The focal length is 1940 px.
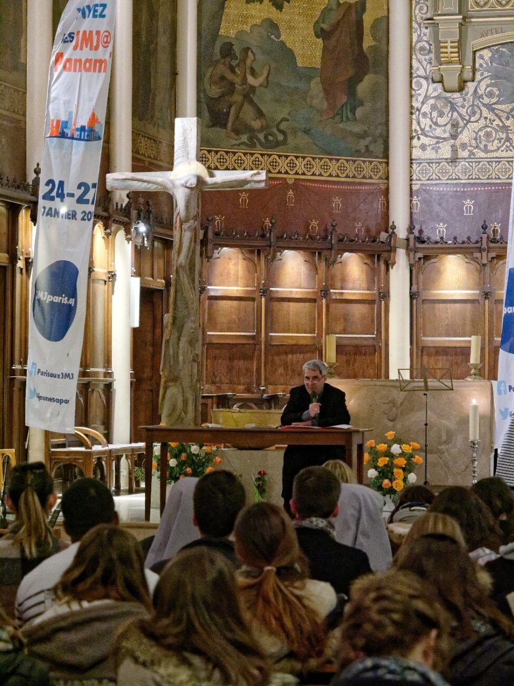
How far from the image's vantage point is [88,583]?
5.61m

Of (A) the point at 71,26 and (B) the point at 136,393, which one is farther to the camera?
(B) the point at 136,393

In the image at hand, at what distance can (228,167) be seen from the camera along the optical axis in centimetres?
3072

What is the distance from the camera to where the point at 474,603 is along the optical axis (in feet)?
17.5

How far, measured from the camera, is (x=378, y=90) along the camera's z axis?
31.9 metres

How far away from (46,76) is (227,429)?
10016mm

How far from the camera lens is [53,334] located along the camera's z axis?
44.5 feet

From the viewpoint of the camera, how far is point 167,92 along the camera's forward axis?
30.1m

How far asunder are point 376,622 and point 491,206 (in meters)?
27.7

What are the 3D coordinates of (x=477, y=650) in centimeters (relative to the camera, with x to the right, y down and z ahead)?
(60, 83, 527)

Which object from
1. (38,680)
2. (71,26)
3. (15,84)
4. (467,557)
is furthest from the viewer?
(15,84)

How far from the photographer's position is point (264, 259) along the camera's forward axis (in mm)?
29730

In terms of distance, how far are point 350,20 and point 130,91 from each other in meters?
5.59

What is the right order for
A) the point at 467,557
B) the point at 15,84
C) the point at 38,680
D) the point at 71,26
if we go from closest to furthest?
1. the point at 38,680
2. the point at 467,557
3. the point at 71,26
4. the point at 15,84

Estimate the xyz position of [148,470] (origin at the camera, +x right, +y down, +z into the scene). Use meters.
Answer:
(-0.96, 1.13, 17.26)

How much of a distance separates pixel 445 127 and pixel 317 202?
251 cm

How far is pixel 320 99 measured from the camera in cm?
3176

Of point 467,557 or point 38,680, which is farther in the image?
point 467,557

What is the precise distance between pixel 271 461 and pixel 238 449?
712 millimetres

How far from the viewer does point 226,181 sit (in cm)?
1899

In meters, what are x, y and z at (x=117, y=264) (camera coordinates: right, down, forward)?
(-1.90, -1.07, 26.38)

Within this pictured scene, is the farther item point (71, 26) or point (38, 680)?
point (71, 26)

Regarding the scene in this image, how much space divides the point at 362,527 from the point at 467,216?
22.0 meters
